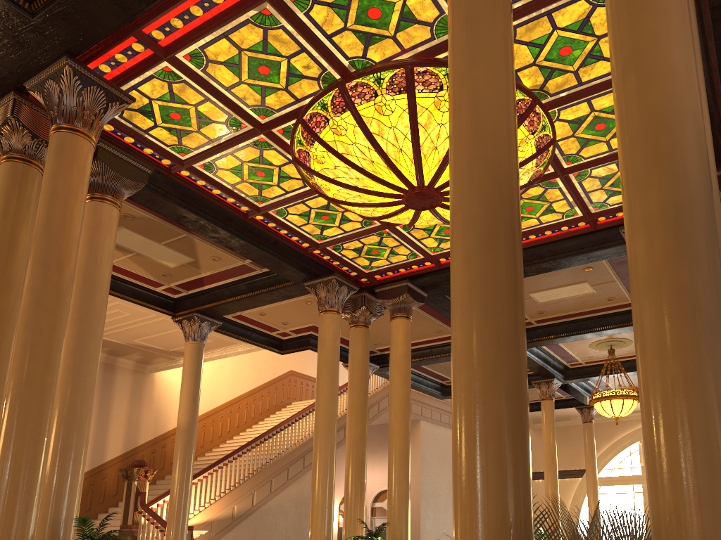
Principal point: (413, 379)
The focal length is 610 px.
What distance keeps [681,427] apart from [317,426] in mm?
7474

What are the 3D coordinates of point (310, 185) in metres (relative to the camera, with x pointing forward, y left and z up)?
(7.50, 1.24, 2.38)

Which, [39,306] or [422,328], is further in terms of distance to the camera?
[422,328]

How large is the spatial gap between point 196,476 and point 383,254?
20.6 feet

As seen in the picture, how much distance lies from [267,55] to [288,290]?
4.93 m

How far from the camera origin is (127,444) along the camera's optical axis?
15.5 m

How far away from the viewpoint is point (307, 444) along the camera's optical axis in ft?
51.3

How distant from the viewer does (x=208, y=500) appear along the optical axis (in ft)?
41.8

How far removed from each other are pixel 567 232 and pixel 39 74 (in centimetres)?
661

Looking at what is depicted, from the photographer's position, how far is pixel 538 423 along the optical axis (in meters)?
25.3

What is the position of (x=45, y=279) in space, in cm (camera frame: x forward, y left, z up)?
(498, 296, 81)

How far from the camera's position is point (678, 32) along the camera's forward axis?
8.51 ft

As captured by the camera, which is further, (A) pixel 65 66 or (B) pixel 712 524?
(A) pixel 65 66

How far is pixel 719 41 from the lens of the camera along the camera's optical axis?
510 cm

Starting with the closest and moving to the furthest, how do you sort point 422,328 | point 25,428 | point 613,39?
1. point 613,39
2. point 25,428
3. point 422,328

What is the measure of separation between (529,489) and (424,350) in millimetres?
11896

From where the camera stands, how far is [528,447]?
8.75ft

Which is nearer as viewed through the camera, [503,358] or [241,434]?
[503,358]

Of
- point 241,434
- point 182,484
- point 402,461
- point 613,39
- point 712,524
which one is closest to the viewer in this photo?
point 712,524

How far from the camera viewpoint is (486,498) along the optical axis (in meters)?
2.54

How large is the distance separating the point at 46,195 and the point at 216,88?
194 centimetres

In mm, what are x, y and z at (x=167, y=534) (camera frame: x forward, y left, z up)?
(10492, 4102, -2674)

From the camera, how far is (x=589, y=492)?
19.1m
